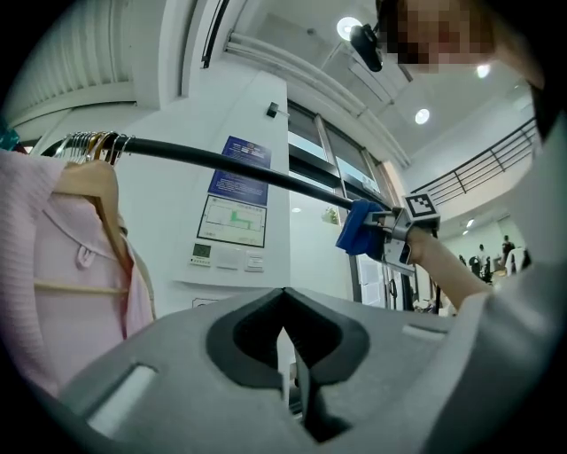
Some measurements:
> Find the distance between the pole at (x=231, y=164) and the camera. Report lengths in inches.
7.4
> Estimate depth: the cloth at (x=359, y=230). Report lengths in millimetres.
270
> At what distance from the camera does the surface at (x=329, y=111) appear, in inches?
92.9
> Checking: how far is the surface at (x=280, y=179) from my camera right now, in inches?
8.8
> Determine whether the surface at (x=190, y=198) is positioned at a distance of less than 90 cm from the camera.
Yes
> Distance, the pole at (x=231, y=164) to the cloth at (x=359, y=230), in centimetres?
28.0
